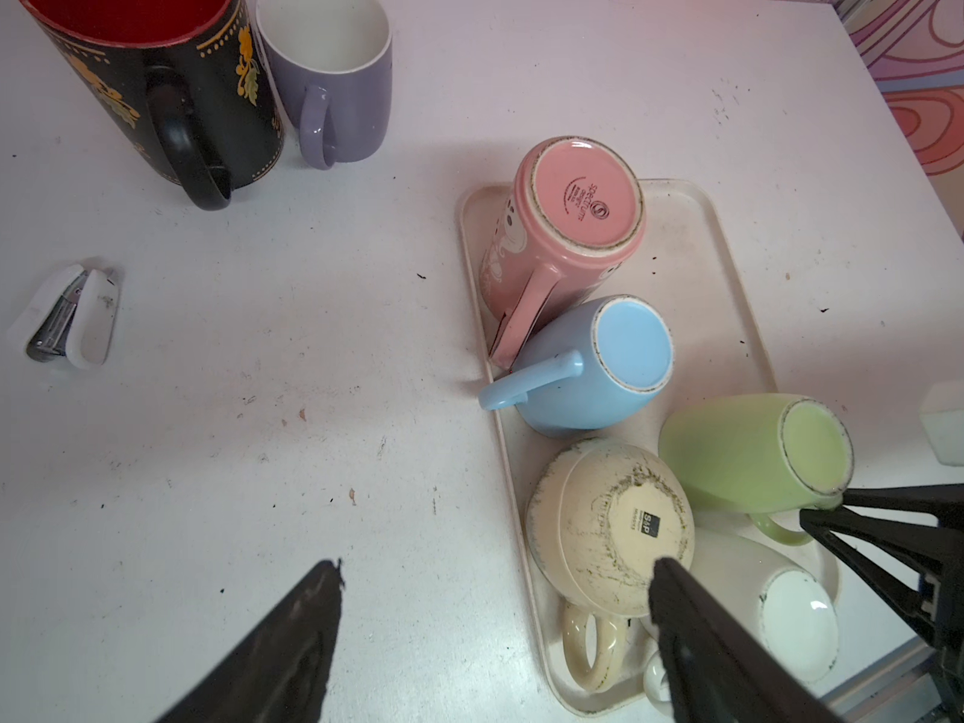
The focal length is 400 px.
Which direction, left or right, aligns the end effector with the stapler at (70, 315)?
left
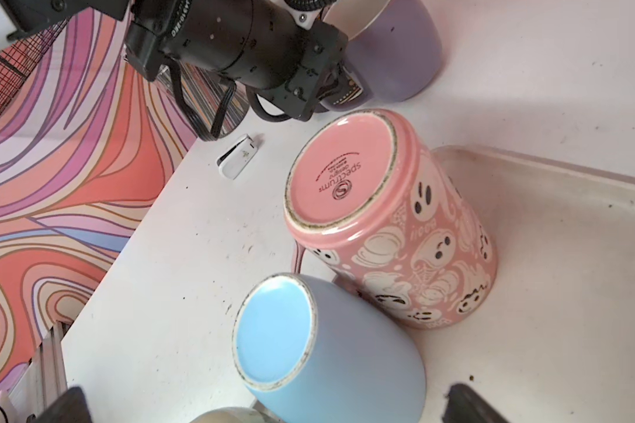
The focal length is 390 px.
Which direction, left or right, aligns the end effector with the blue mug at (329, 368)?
right
